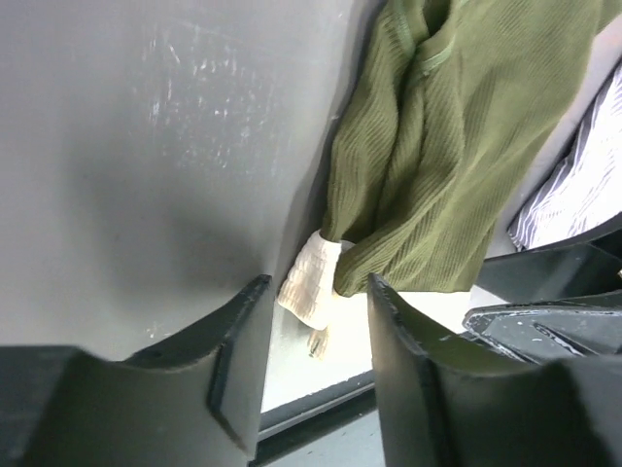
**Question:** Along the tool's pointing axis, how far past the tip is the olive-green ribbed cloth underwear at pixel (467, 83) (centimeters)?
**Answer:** 7.0 cm

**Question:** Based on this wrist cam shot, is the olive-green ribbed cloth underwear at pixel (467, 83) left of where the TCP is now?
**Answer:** No

